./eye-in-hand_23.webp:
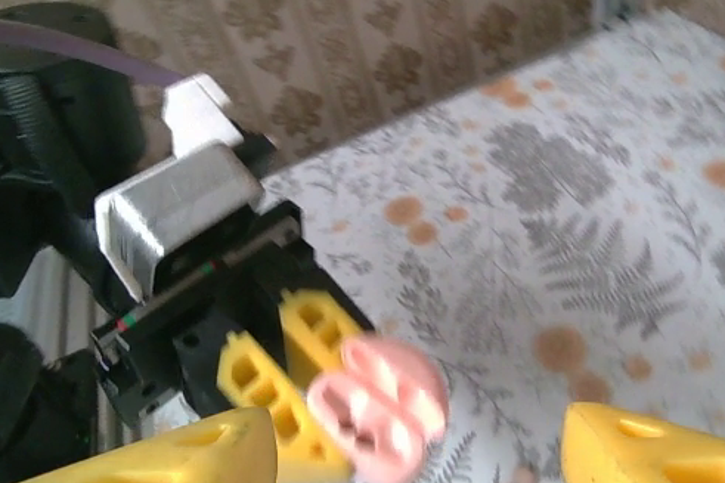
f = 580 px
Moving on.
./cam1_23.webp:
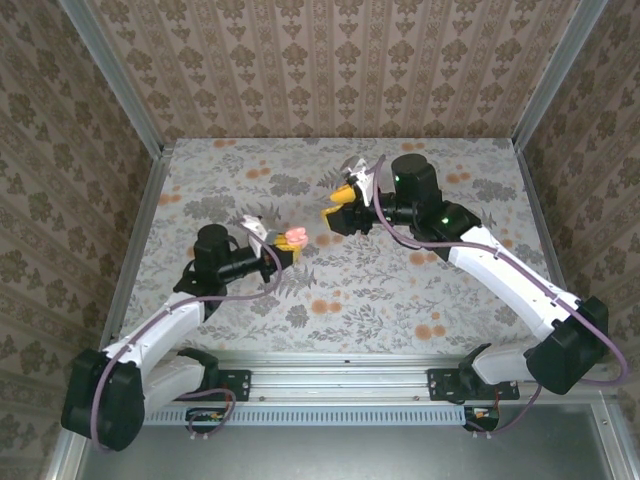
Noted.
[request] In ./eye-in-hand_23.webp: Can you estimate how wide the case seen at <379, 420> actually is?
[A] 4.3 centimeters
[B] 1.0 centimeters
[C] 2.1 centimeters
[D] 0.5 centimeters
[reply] [A] 4.3 centimeters
